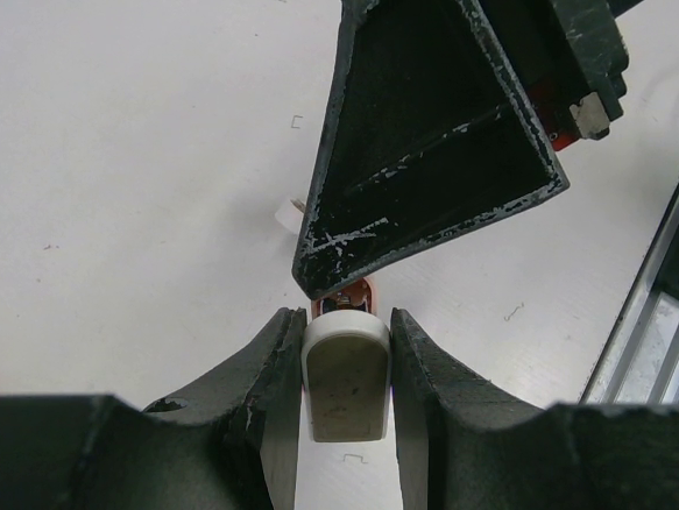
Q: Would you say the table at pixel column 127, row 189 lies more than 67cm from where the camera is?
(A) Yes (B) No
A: (B)
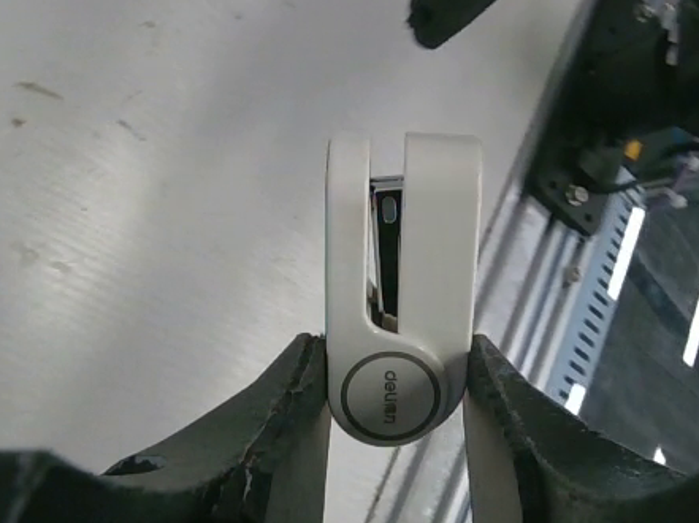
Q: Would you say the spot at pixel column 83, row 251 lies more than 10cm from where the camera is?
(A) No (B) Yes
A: (B)
